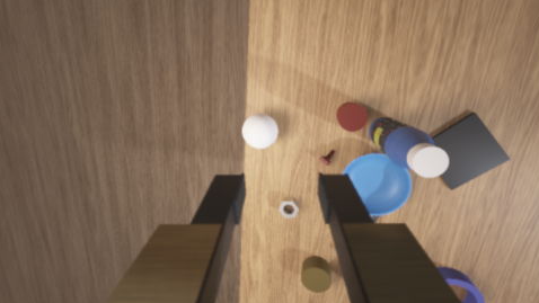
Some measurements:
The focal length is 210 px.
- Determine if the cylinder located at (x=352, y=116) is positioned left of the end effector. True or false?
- False
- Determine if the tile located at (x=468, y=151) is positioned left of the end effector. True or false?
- False
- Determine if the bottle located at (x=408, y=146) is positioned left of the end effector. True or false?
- False
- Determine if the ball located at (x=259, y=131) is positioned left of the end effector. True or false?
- True
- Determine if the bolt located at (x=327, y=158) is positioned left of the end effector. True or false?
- False
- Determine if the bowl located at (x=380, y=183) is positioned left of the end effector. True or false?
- False
